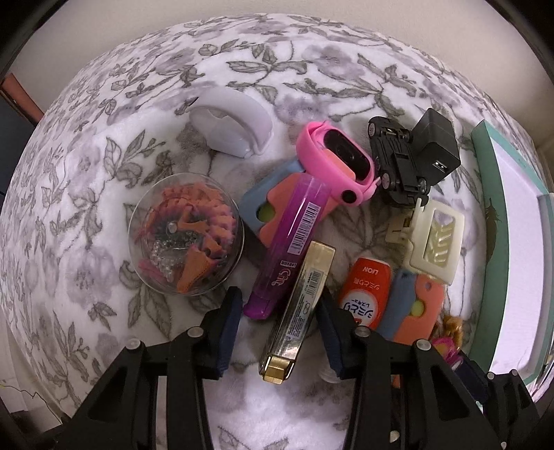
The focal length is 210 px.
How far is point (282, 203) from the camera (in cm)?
11.4
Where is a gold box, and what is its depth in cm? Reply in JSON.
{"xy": [300, 305], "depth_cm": 10.1}
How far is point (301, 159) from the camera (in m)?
0.116
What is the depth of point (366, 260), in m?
0.109
